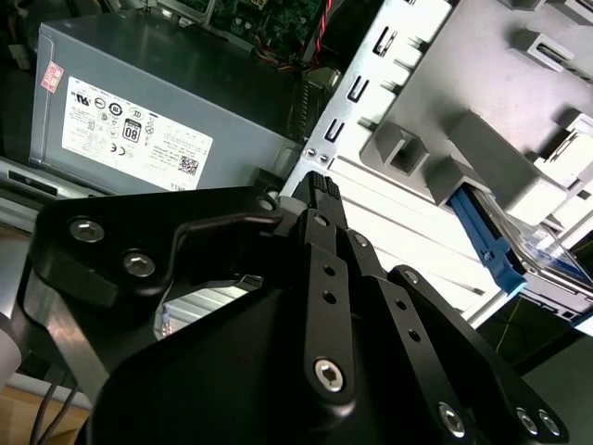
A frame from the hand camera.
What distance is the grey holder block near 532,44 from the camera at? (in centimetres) The distance between the lens and the grey holder block near 532,44 is 28.0 centimetres.
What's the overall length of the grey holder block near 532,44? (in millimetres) The span of the grey holder block near 532,44 along its longest direction is 41 millimetres.
